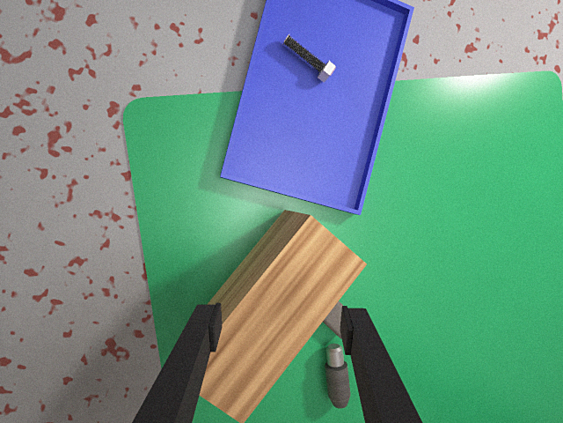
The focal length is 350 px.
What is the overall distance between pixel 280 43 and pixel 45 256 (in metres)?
0.20

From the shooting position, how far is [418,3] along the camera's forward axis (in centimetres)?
26.1

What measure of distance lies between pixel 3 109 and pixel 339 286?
221mm

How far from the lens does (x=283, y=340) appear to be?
0.19 metres

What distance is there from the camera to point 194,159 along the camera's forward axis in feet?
0.76

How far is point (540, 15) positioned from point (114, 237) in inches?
14.41

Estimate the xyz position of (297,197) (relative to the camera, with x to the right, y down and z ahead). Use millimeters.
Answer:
(11, -9, 237)

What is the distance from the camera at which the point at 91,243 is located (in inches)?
8.73

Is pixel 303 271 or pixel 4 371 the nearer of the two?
pixel 303 271

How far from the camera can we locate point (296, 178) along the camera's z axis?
0.24 meters

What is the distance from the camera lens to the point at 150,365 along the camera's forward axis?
233mm

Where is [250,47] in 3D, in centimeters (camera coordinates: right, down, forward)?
(-2.1, -11.0, 23.7)

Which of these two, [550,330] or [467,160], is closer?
[467,160]

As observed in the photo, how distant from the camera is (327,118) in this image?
0.25 meters

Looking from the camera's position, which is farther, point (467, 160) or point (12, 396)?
point (467, 160)

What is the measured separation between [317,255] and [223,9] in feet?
0.56

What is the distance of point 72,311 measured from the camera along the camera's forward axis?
22.1 centimetres

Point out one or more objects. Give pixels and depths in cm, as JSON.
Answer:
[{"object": "plug", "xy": [337, 376], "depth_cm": 24.4}, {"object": "bolt", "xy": [310, 59], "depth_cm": 23.2}, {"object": "tray", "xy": [310, 115], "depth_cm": 24.4}, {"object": "block", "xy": [274, 308], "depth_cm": 18.4}]
